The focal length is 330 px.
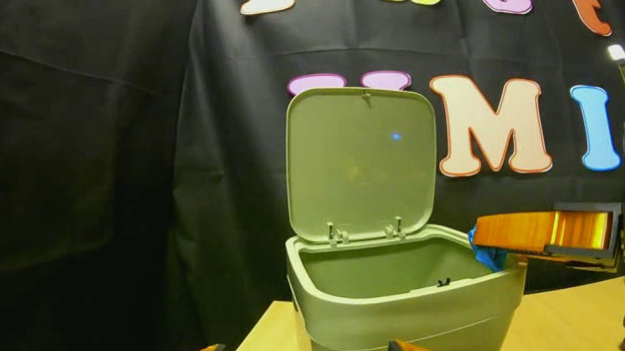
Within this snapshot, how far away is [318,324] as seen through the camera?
0.644ft

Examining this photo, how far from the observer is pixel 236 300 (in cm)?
85.2

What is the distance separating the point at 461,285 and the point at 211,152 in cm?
75.9

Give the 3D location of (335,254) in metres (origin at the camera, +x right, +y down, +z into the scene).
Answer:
(0.028, 0.108, 0.366)

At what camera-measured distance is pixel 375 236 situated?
14.69 inches

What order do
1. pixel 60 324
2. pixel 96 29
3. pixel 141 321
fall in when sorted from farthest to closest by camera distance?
pixel 141 321
pixel 96 29
pixel 60 324

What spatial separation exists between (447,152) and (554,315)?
500 millimetres

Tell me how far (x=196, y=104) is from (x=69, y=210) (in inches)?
19.77

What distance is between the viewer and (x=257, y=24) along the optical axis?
807mm

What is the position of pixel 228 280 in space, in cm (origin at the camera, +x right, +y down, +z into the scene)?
(-24.5, 34.5, 84.4)

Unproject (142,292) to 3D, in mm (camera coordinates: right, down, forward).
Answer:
(-424, 325, 651)

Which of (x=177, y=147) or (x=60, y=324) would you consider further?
(x=177, y=147)

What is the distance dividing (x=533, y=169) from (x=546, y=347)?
1.650ft

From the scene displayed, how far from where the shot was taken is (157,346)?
2.189 feet

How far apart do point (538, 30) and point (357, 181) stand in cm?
86.5

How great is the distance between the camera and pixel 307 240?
0.355m

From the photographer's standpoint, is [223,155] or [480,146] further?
[223,155]

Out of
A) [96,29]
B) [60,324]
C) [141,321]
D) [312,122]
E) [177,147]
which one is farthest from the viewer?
[177,147]

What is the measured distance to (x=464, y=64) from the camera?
0.712 metres

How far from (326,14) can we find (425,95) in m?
0.374

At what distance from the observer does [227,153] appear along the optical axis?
82.2 cm

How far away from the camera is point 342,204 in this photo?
0.361m

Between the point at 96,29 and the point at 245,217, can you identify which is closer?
the point at 96,29
